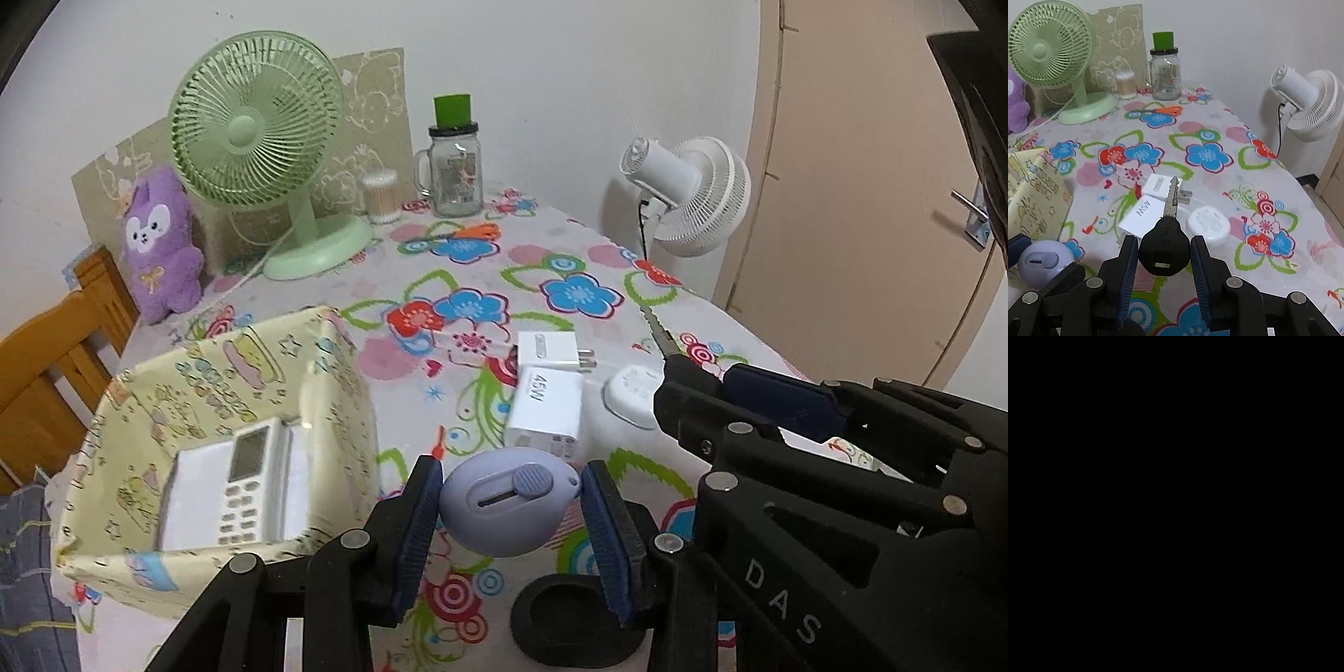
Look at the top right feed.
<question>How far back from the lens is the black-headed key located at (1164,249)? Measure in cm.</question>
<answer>about 11.4cm</answer>
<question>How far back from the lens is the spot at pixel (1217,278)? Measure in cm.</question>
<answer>about 7.9cm</answer>
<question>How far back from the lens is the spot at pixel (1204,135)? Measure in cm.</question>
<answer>about 41.6cm</answer>
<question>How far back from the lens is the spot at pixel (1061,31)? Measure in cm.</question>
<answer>about 31.6cm</answer>
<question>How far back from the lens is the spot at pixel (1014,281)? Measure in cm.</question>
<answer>about 15.1cm</answer>
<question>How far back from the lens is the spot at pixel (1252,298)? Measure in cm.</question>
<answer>about 6.4cm</answer>
